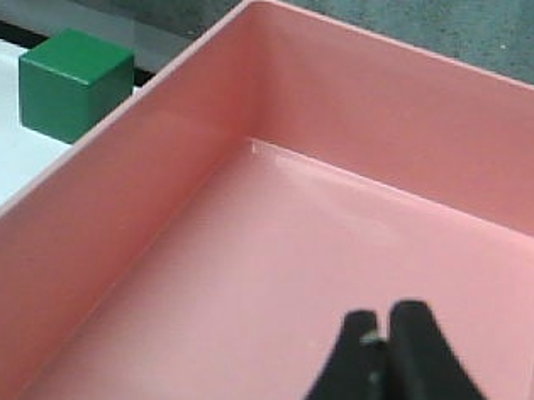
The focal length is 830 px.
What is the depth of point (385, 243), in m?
0.488
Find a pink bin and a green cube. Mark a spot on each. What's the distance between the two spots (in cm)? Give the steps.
Pink bin: at (87, 372), depth ≈ 37.2 cm
Green cube: at (75, 75), depth ≈ 48.2 cm
Offset across the image ≈ 14.9 cm
Depth offset = 48.2 - 37.2 = 11.0 cm
Straight-line distance = √(offset across the image² + depth offset²) = √(14.9² + 11.0²) = 18.5 cm
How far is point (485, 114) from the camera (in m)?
0.489
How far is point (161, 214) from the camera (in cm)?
44.8
